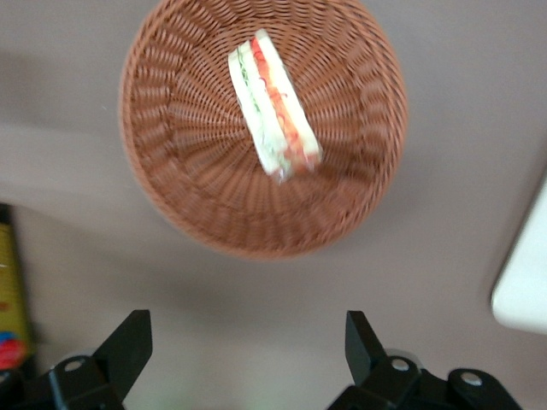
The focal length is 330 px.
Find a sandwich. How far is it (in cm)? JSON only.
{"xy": [272, 106], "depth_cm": 28.2}
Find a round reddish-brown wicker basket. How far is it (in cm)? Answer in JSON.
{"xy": [172, 171], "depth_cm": 39.0}
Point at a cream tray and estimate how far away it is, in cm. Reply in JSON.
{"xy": [523, 283], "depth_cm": 42.0}
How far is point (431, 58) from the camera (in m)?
0.343
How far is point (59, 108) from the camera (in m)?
0.398
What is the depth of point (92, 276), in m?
0.481
